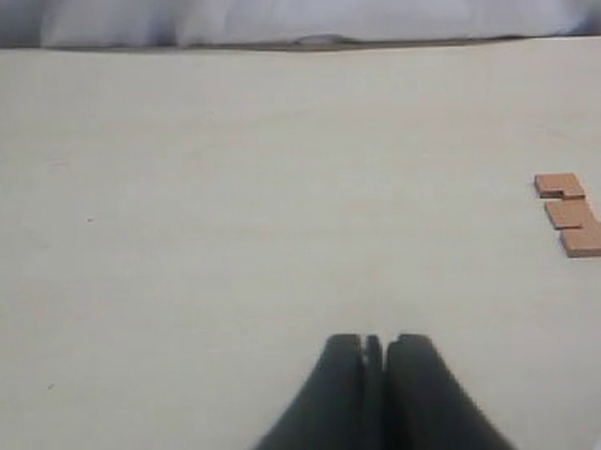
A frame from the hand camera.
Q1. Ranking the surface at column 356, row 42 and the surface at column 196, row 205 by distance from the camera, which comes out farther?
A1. The surface at column 356, row 42

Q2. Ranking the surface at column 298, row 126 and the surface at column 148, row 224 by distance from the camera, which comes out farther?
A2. The surface at column 298, row 126

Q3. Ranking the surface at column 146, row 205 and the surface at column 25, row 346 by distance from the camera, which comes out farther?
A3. The surface at column 146, row 205

